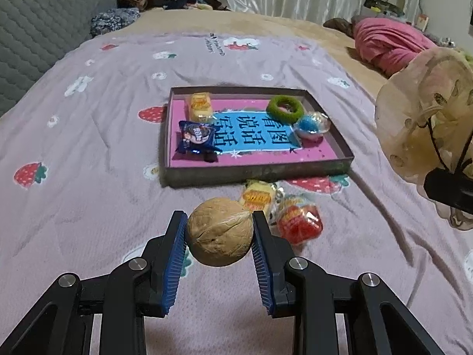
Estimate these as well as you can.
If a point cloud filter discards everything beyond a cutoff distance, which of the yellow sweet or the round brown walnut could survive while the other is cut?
The round brown walnut
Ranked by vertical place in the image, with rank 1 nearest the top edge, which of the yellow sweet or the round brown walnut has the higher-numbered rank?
The round brown walnut
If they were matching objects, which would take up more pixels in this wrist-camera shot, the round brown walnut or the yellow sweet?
The round brown walnut
